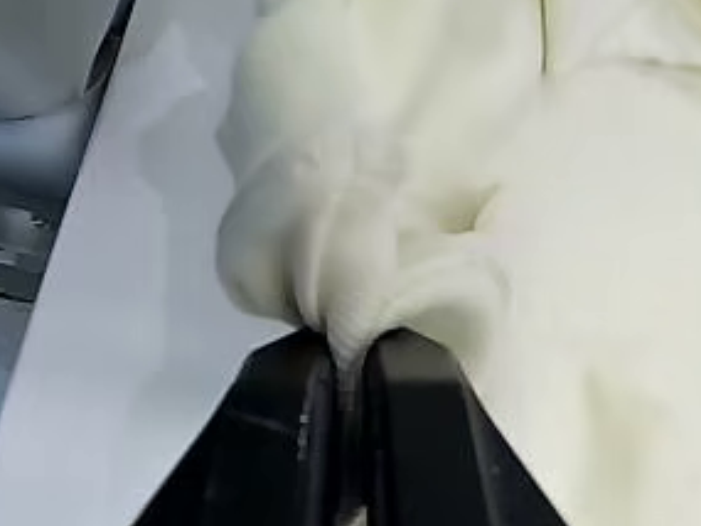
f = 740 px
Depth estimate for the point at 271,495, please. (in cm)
6.4
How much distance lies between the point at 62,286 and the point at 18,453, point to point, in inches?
1.9
